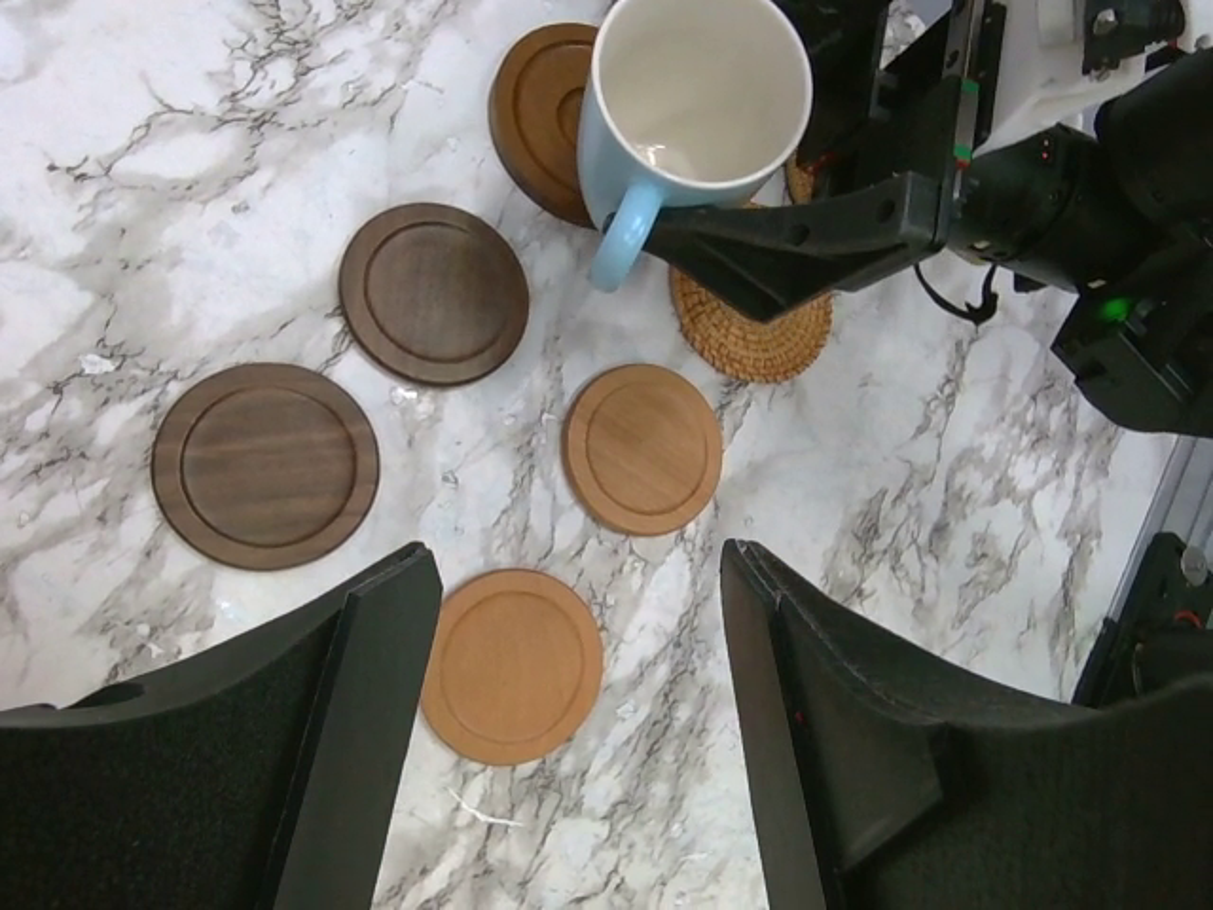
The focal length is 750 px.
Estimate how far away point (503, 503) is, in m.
0.361
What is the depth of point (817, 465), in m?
0.437
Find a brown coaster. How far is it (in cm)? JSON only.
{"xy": [537, 95], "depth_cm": 38.1}
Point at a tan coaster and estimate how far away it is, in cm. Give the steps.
Pixel: (645, 448)
Edge pixels: (642, 364), (642, 535)
Size in the image = 535 − 364 = 171 px
True size ≈ 8.9 cm
Distance from the camera = focal length × true size ÷ size in the image = 750 × 8.9 ÷ 171 = 39.0 cm
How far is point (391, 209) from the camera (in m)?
0.349
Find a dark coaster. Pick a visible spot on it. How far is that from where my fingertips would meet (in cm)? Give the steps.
Where the fingertips would meet: pixel (577, 557), depth ≈ 14.9 cm
Dark coaster: pixel (433, 292), depth ≈ 35.3 cm
Ahead = object depth − fingertip depth = 35.3 − 14.9 = 20.4 cm
Right of the fingertips ≈ -7.9 cm
Down from the fingertips ≈ -10.0 cm
Straight-line distance = √(ahead² + right² + down²) = √(20.4² + (-7.9)² + (-10.0)²) = 24.1 cm
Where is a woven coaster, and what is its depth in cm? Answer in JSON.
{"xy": [759, 340], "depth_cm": 42.3}
